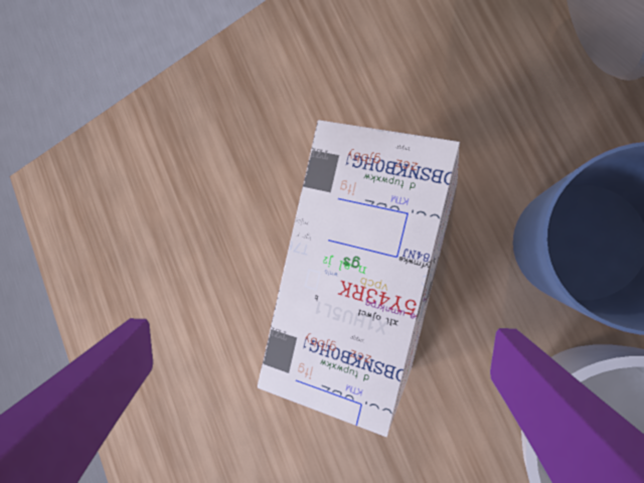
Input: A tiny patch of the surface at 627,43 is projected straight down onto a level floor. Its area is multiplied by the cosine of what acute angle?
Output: 90 deg
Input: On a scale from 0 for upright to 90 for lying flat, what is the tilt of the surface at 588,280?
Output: 90 deg
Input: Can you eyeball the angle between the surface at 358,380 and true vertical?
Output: 90 deg
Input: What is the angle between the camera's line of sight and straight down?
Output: 18 deg
